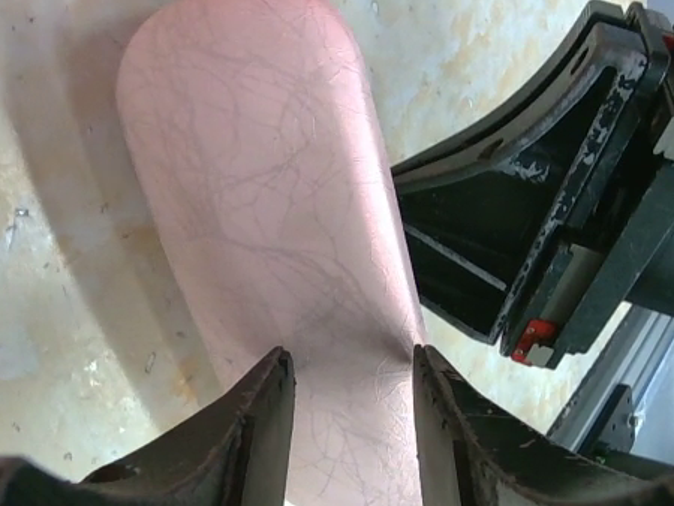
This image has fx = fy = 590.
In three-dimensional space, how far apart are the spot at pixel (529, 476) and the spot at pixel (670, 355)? ~683 mm.
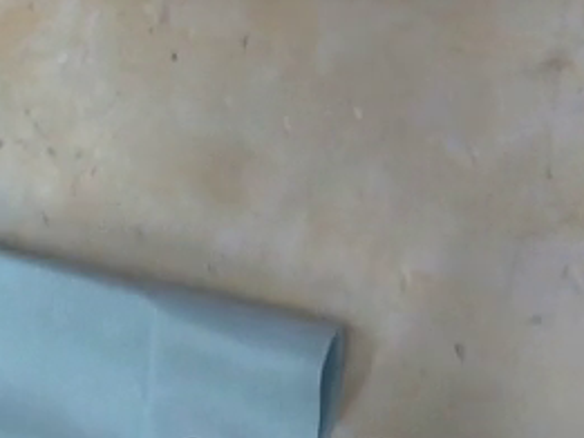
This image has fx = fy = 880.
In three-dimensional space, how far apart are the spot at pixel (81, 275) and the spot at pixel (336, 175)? ~63 mm.
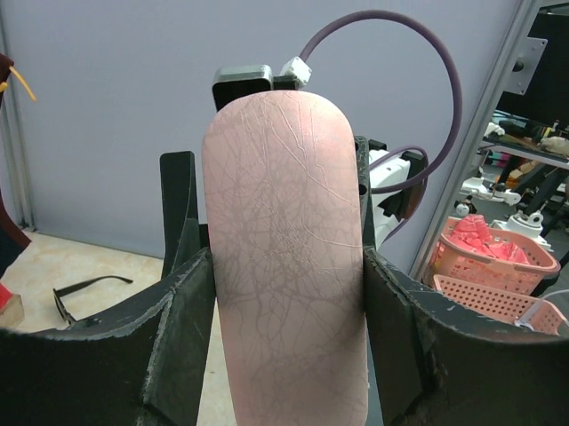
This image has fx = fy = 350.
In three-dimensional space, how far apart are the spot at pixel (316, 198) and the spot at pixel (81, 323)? ~82 mm.
